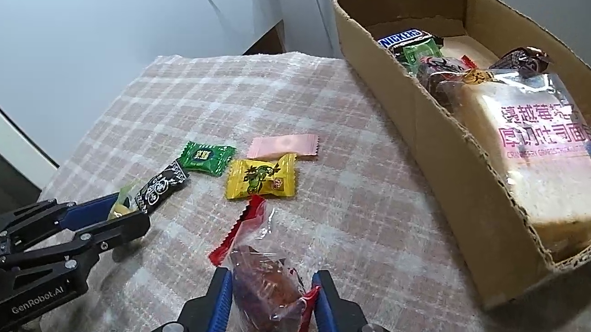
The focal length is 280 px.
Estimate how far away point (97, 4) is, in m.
0.269
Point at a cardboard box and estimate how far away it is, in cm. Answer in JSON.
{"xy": [507, 258], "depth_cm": 7.6}
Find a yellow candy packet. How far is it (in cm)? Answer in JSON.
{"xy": [250, 178], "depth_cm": 17.9}
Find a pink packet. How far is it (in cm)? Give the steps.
Position in the image: (303, 144)
Endpoints: (249, 149), (317, 144)
Size in the image = √((317 - 249)² + (149 - 144)²) = 68 px
True size ≈ 4.9 cm
Depth = focal length × true size / size in the image = 280 × 4.9 / 68 = 20.2 cm
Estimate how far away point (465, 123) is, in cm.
13.3
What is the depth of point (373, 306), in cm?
12.6
